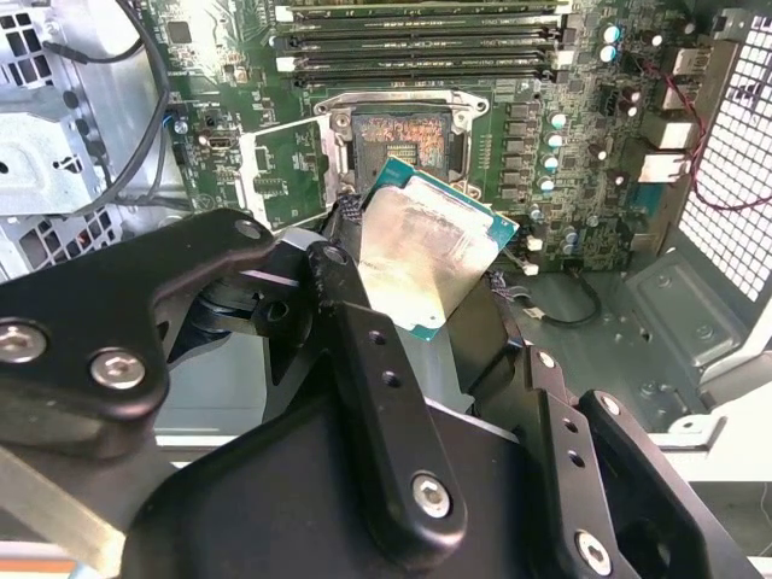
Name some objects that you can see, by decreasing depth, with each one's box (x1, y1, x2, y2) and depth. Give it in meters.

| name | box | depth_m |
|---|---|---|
| black cable | [112, 127, 192, 211] | 0.335 |
| black cable | [525, 270, 602, 328] | 0.319 |
| green computer motherboard | [144, 0, 696, 270] | 0.279 |
| black cable | [42, 37, 144, 65] | 0.269 |
| red cable | [643, 63, 772, 212] | 0.261 |

